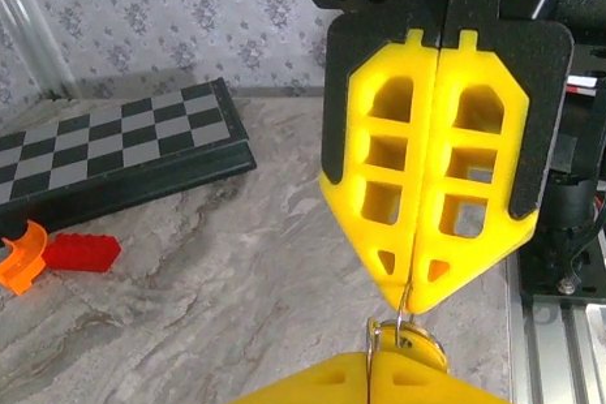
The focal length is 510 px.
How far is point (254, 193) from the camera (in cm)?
56.6
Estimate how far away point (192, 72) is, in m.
0.830
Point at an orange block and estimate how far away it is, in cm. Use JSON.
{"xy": [24, 263], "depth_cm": 48.9}
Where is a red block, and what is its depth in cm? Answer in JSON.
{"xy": [82, 253], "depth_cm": 49.3}
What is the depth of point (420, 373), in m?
0.081
